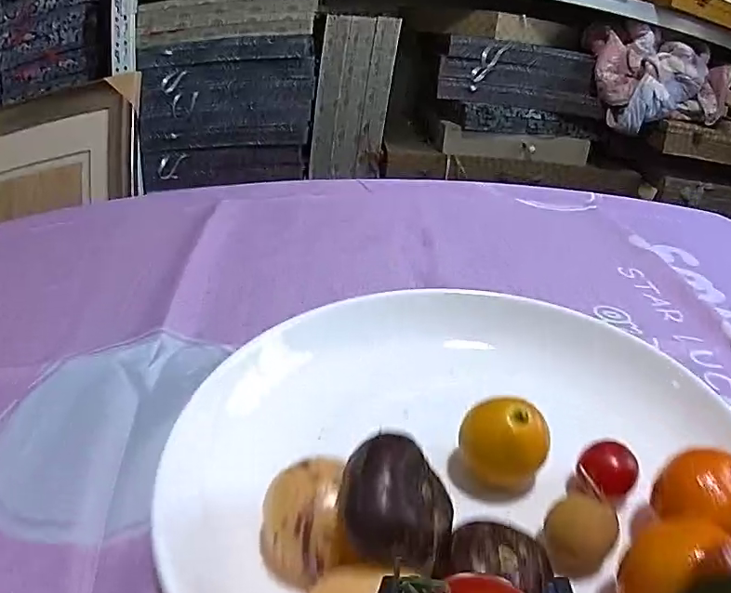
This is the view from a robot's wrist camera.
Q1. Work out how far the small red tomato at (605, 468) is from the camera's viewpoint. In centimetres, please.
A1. 20.3 centimetres

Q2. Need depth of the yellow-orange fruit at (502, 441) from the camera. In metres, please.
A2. 0.207 metres

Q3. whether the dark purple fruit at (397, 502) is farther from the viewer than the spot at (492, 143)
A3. No

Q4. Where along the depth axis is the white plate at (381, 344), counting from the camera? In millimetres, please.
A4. 290 millimetres

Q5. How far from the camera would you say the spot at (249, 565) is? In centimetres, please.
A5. 18.7 centimetres

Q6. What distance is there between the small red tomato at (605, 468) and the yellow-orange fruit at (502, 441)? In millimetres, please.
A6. 44 millimetres

